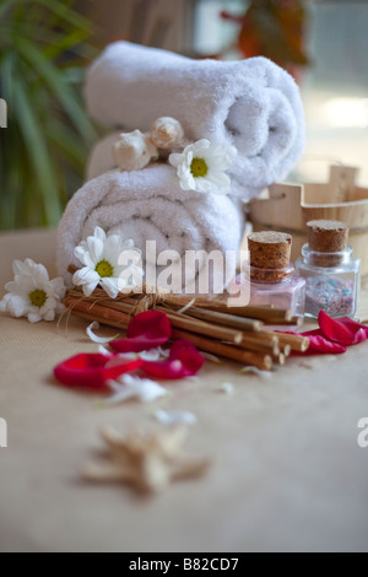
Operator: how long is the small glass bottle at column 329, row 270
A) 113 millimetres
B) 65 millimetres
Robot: B
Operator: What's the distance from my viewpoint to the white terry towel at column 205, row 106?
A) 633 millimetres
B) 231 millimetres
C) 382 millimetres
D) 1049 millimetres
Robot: A
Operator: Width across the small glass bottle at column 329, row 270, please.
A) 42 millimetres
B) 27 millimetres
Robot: A
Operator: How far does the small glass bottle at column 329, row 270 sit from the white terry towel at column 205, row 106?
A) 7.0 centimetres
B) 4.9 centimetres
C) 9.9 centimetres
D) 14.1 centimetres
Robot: D
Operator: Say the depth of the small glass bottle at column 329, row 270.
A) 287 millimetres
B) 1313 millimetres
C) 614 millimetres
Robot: C
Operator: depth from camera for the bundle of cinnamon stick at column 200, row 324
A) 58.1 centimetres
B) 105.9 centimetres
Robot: A
